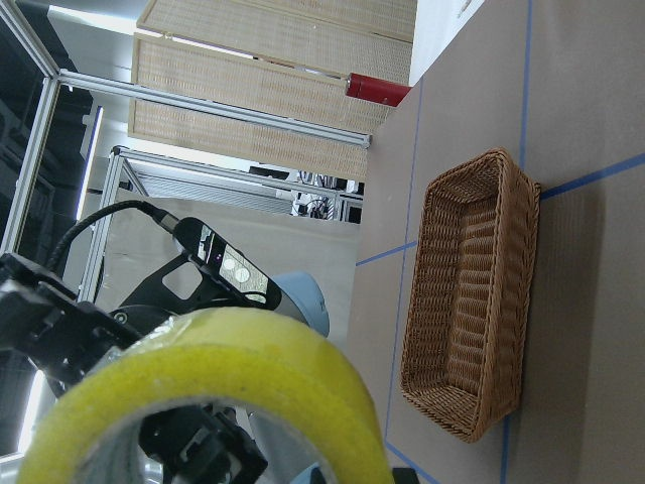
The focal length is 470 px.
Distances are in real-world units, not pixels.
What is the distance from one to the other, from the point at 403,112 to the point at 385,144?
0.125 meters

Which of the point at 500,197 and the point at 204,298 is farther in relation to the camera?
the point at 500,197

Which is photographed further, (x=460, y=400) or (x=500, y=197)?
(x=460, y=400)

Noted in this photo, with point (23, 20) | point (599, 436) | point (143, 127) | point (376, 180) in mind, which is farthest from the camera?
point (143, 127)

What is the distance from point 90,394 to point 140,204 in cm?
23.7

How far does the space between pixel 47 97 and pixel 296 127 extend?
67.3 centimetres

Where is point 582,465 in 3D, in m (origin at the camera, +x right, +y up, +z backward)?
(0.246, -0.214, -0.439)

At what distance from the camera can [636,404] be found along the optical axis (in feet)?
1.287

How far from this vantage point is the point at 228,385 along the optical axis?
103 millimetres

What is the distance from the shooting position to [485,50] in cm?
78.0

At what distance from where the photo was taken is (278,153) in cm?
194.5

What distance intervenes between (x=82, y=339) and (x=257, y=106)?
170.9 cm

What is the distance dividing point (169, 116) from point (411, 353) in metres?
1.510

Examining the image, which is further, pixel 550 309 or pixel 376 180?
pixel 376 180

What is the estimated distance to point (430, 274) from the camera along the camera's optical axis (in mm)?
735

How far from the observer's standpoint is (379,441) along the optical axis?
0.353 ft

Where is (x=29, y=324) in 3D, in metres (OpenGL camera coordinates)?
(-0.143, -0.041, -0.227)

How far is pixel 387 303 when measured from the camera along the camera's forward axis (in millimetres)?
1050

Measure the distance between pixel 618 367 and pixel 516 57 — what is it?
1.515 ft

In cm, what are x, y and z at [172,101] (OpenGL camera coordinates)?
(-42.9, 39.8, -132.9)

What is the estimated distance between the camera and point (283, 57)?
1.915 meters

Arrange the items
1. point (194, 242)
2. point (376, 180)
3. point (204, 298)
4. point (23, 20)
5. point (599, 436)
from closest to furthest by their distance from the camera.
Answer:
point (194, 242)
point (204, 298)
point (599, 436)
point (23, 20)
point (376, 180)

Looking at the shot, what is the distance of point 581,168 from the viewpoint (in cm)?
50.7
